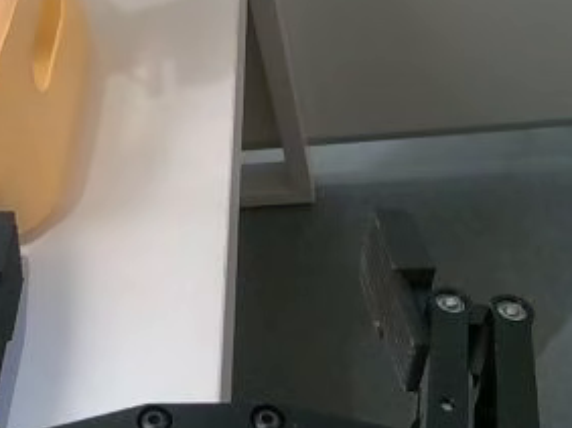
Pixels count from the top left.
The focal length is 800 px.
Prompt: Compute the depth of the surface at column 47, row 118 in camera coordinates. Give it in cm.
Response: approximately 41 centimetres

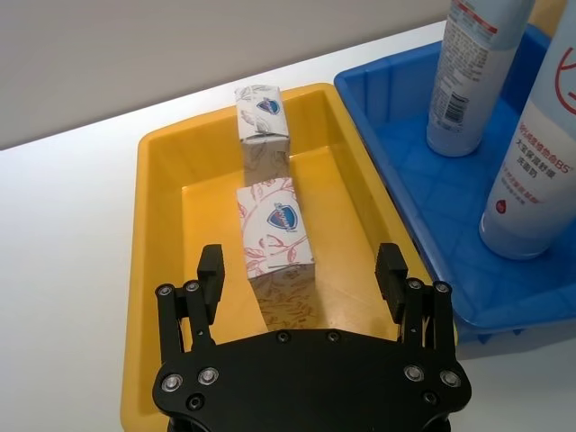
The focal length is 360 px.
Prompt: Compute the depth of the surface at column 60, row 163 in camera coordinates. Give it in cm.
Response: approximately 41 centimetres

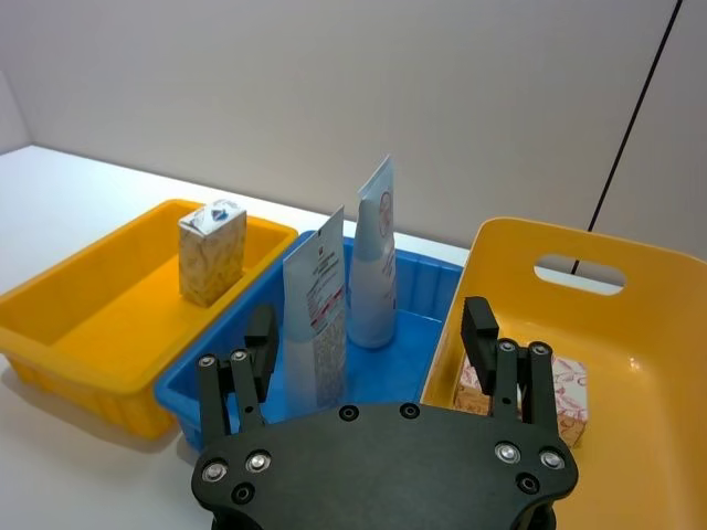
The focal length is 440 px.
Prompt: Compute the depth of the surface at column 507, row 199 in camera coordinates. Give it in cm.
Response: approximately 53 centimetres

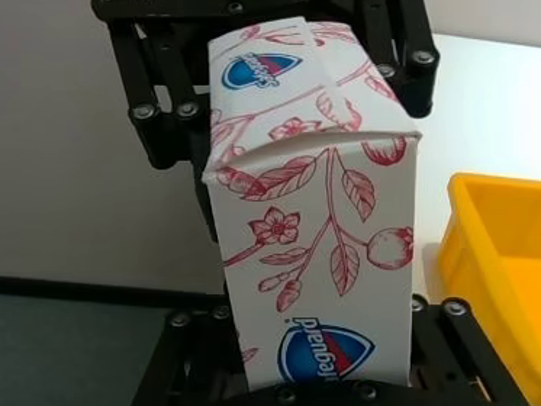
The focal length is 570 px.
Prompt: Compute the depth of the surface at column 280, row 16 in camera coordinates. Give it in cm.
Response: approximately 15 centimetres

